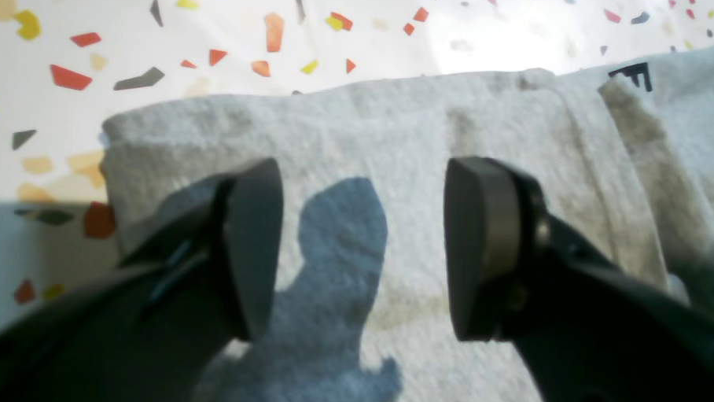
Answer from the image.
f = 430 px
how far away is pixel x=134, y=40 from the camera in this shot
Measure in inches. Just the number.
7.3
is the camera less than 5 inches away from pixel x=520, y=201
yep
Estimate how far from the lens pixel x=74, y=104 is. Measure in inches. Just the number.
6.8
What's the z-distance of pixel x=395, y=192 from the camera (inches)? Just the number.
6.5
